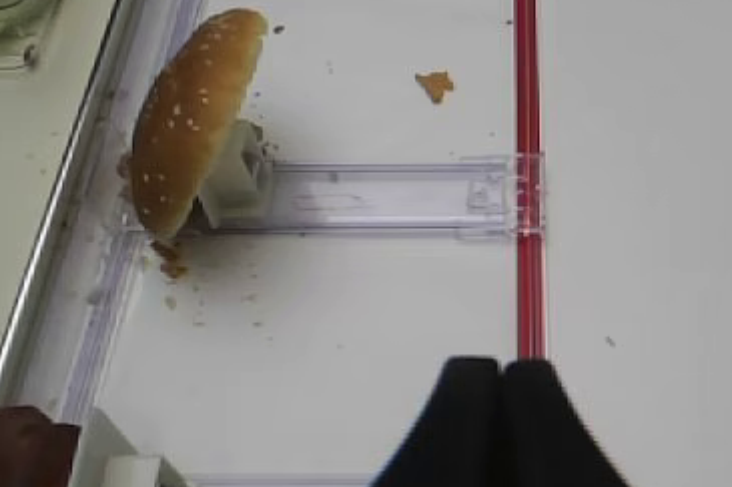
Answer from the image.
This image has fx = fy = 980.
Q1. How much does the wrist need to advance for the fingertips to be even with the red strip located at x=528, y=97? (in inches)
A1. 12.7

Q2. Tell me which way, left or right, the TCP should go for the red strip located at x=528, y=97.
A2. right

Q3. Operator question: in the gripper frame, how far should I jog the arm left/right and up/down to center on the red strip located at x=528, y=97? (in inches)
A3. right by 0.5, then down by 2.4

